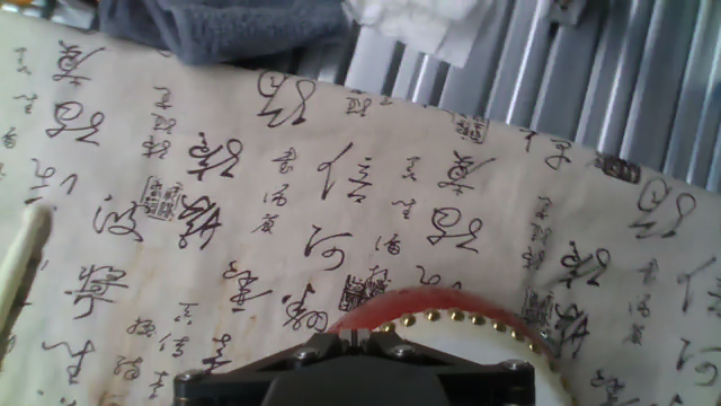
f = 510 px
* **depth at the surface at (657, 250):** 39.0 cm
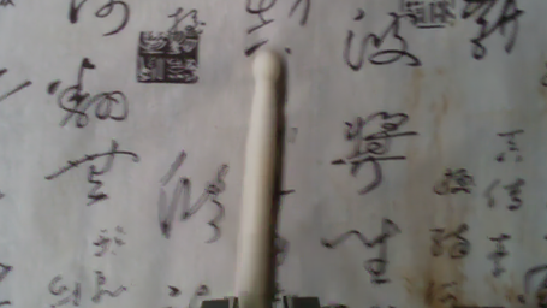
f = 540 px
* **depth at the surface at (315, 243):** 28.0 cm
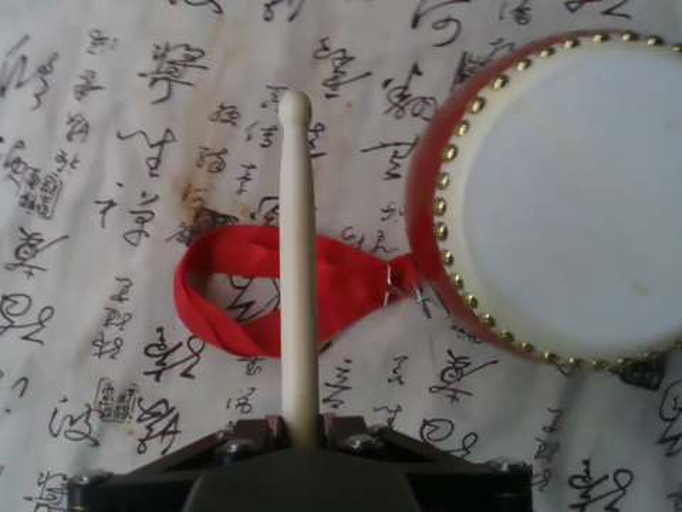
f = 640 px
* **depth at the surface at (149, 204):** 43.1 cm
